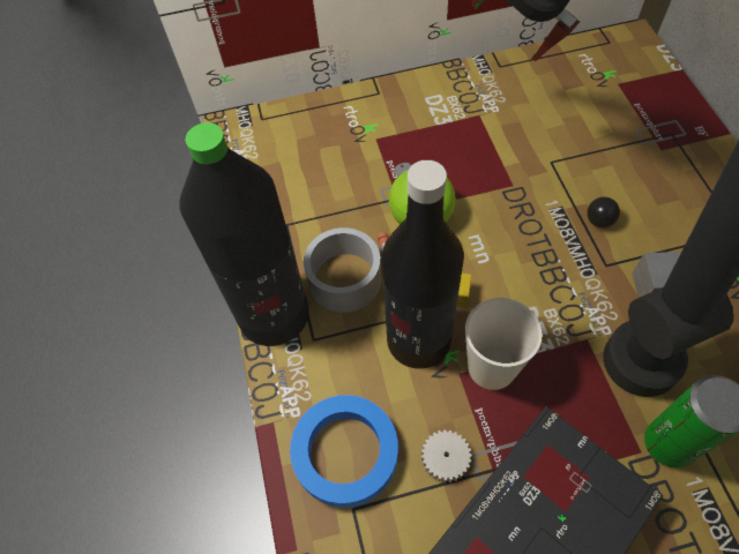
Answer this for the image: the bottle at [422, 272] closer to the camera than the ball at [603, 212]?
Answer: yep
Taking depth into account, what's the distance between the bottle at [422, 272] and the gear at [449, 463], in centimetres?
Answer: 22.6 cm
Checking: how far is the spot at [738, 178] from my camera right now, in centimetres?
Answer: 45.0 cm
Is the gear at [449, 463] further away from the camera than the spot at [450, 104]?
Answer: nope
If you stretched a string from the ball at [603, 212] straight to the spot at [450, 104], how long would it be, in centimetres?
Answer: 28.9 cm
I'm wondering how far the spot at [688, 504] is from the spot at [247, 59]. Give it in centimetres.
Answer: 79.6 cm
What is the distance between the camera and the spot at [475, 523], in centimetres?
Answer: 60.2 cm
